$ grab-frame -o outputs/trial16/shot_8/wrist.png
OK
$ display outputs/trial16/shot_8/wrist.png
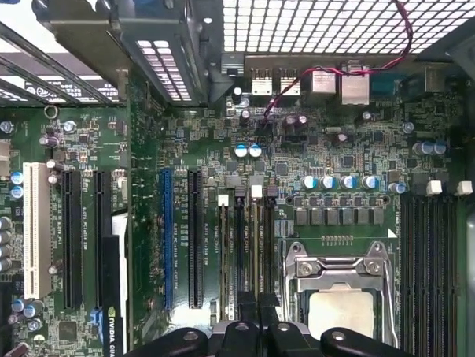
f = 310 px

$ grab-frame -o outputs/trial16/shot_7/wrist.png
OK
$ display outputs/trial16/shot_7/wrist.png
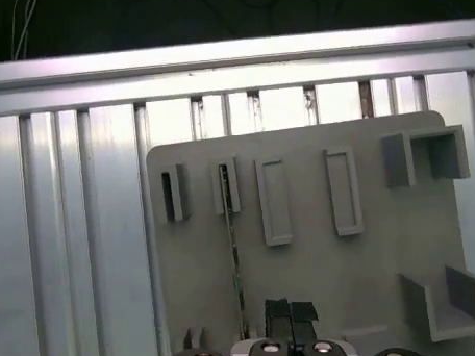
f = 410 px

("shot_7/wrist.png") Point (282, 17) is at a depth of 1.119 metres.
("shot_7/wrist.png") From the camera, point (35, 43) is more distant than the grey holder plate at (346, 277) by 0.859 metres.
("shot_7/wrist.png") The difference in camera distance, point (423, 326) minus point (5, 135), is -0.040 metres.
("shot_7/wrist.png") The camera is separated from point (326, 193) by 0.279 metres.
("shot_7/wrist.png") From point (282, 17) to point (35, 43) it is 0.683 metres.
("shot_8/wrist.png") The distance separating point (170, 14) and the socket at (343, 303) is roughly 0.193 metres.
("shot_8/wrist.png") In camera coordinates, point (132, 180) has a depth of 0.139 metres.
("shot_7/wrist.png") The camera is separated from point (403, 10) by 1.110 metres.
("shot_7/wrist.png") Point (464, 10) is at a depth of 1.105 metres.
